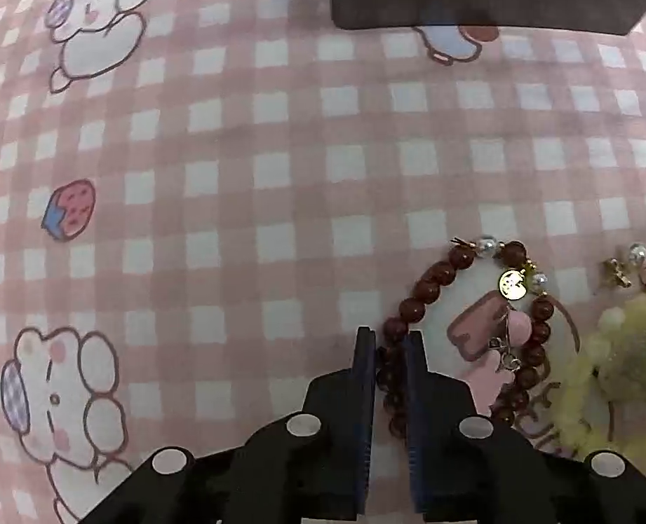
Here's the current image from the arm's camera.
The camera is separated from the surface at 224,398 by 12.8 cm.
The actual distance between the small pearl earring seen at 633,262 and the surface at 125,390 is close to 18.3 cm.
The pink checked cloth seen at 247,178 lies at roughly 13.8 cm from the camera.
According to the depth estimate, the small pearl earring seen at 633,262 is 12.6 cm from the camera.
